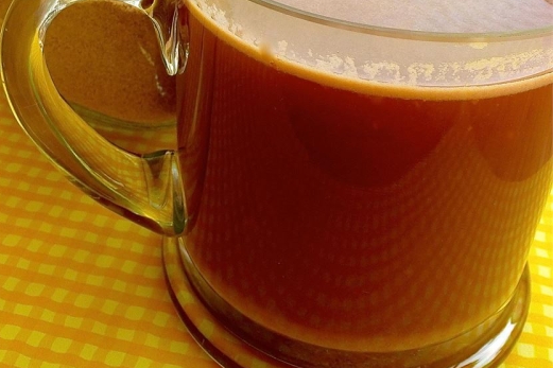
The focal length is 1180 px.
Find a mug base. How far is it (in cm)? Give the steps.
Pixel: (341, 365)
Endpoints: (185, 323), (503, 355)
Size in the image = sqrt((503 - 185)^2 + (355 - 323)^2) = 320 px
Actual size: about 6.8 cm
Distance = focal length * actual size / size in the image = 1180 * 6.8 / 320 = 25.1 cm
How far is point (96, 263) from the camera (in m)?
0.270
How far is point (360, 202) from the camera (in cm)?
22.0
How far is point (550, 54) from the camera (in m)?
0.209
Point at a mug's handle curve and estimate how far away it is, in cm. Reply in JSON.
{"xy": [53, 114], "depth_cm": 25.0}
